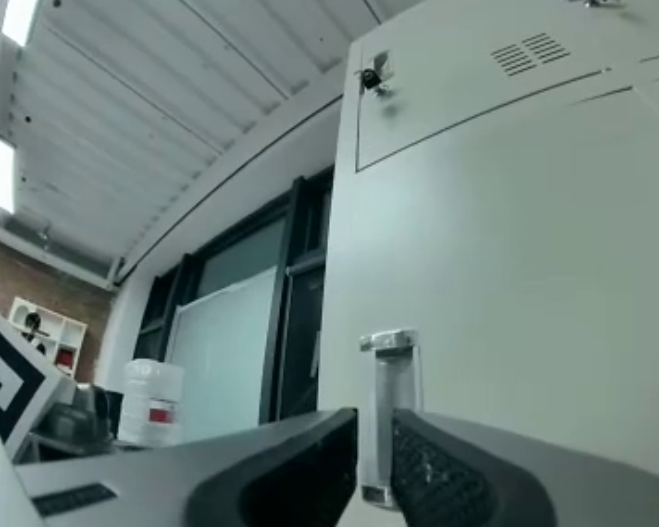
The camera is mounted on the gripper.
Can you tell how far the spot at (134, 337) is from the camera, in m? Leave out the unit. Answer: 3.03
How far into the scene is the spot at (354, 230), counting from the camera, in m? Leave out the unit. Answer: 0.24
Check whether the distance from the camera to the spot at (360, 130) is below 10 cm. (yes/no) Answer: No.
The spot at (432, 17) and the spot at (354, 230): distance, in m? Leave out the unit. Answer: 0.41
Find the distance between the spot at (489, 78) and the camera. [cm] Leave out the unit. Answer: 21
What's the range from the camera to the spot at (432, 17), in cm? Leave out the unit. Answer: 35
